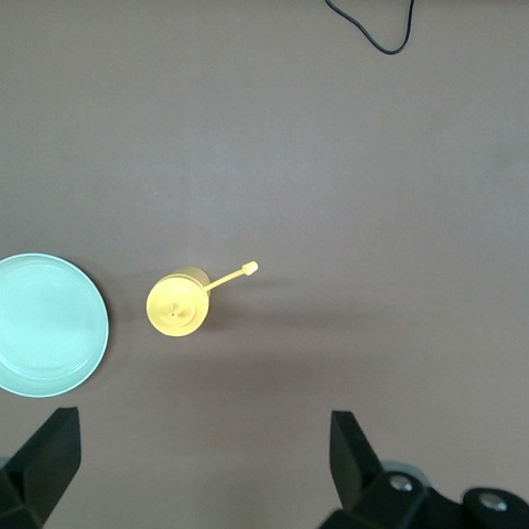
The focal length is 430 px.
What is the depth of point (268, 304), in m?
0.60
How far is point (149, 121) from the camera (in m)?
0.58
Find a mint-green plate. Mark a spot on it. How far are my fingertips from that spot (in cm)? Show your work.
Where the fingertips would meet: at (209, 421), depth ≈ 16.4 cm
Mint-green plate: at (34, 313), depth ≈ 59.3 cm
Forward = object depth - fingertip depth = 59.3 - 16.4 = 42.9 cm
Right of the fingertips ≈ -27.2 cm
Down from the fingertips ≈ 0.6 cm
Total distance = √(forward² + right² + down²) = √(42.9² + (-27.2)² + 0.6²) = 50.8 cm
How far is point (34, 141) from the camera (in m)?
0.58
